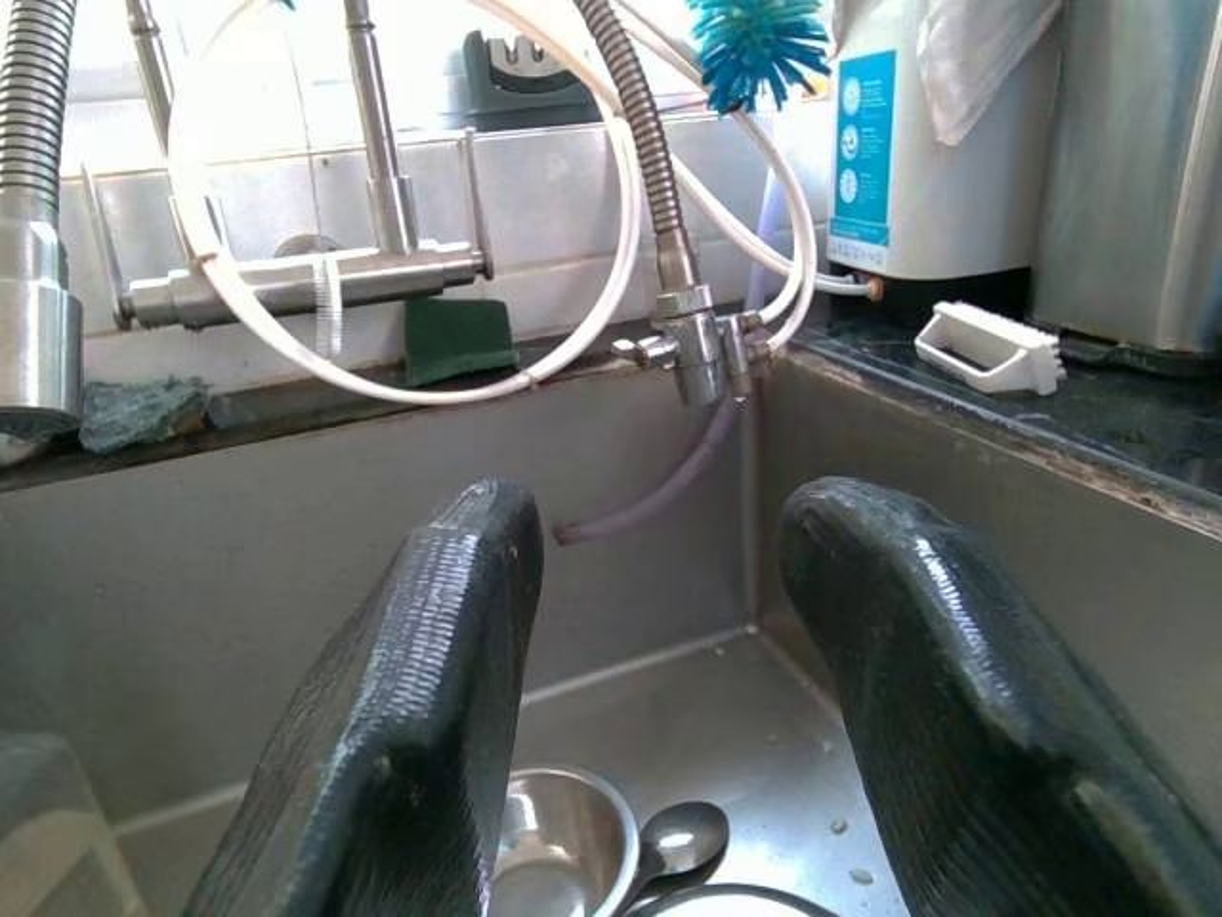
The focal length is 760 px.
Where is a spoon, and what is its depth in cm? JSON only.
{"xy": [684, 835], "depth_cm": 39.9}
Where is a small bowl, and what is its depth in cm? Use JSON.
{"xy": [569, 845], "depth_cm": 38.5}
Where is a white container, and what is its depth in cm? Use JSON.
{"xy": [923, 209], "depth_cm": 40.6}
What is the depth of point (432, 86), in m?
0.461
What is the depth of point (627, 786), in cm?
43.5
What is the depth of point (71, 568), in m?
0.374
